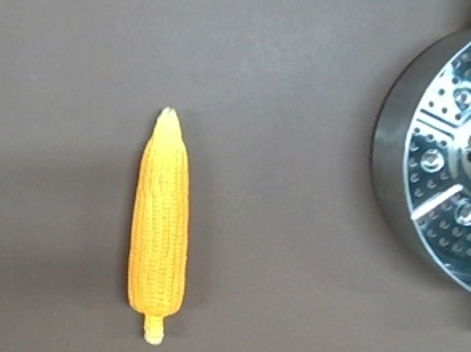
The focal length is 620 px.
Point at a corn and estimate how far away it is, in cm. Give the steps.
Position in the image: (157, 256)
Endpoints: (151, 343), (168, 108)
Span in the image = √((168 − 151)² + (343 − 108)²) = 236 px
Physical span ≈ 21.3 cm
Distance = focal length × physical span / span in the image = 620 × 21.3 / 236 = 56.0 cm
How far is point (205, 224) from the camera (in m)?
0.569
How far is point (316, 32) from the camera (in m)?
0.540
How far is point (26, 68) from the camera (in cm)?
54.6
